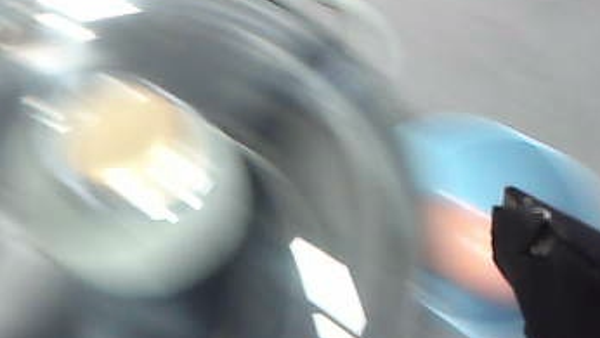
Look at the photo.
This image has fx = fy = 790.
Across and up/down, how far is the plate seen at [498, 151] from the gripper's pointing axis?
right: 14.0 centimeters / down: 12.3 centimeters

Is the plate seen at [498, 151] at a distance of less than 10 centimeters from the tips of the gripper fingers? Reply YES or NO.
NO

